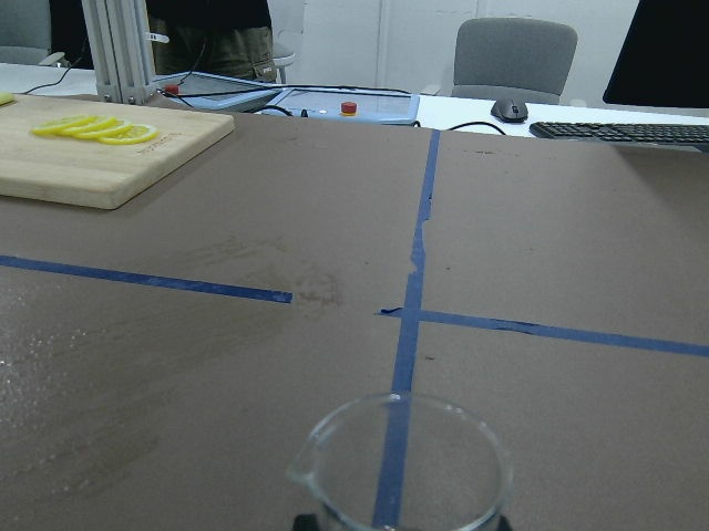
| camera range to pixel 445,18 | 89.5 inches |
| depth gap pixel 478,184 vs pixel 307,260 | 5.4 inches |
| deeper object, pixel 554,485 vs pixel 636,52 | Pixel 636,52 |
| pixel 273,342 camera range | 10.6 inches |
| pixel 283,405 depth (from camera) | 9.1 inches |
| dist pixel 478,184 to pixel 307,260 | 8.4 inches |
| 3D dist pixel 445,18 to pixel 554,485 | 94.7 inches |
